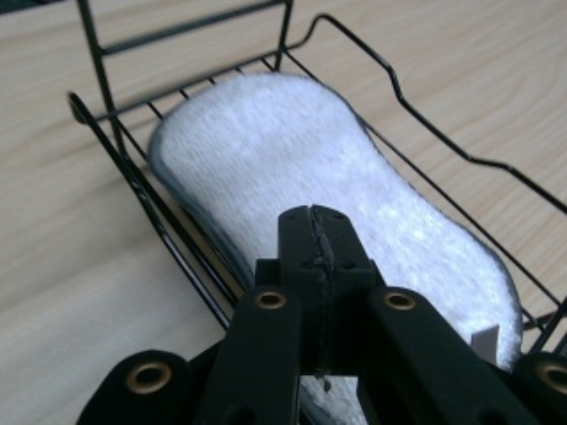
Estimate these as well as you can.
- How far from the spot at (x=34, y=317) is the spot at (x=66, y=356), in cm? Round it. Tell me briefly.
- Straight line: 2 cm.
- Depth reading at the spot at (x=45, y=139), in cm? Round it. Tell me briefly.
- Estimated at 20 cm.
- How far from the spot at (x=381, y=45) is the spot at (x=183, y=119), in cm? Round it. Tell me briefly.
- Just about 21 cm.
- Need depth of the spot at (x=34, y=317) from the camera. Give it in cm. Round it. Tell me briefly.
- The depth is 16 cm.
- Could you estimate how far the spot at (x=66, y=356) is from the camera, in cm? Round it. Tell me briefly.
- About 15 cm.
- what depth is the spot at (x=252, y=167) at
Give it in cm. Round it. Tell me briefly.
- Its depth is about 15 cm.
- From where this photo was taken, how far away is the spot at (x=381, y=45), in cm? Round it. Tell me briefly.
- Estimated at 30 cm.
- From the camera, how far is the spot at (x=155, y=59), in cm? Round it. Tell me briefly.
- Roughly 25 cm.
